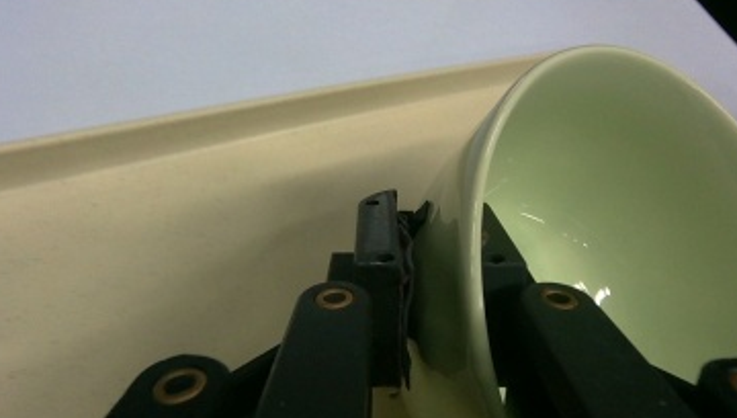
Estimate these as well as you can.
Prompt: What's the camera depth reading for the point at column 559, row 109? A rough figure will do.
Response: 150 mm.

Prompt: depth from camera for the point at column 633, row 203
A rough figure will do.
Response: 173 mm.

Prompt: Would the point at column 1, row 339 be farther from the viewpoint than the point at column 349, row 210? (yes/no)
Response: No.

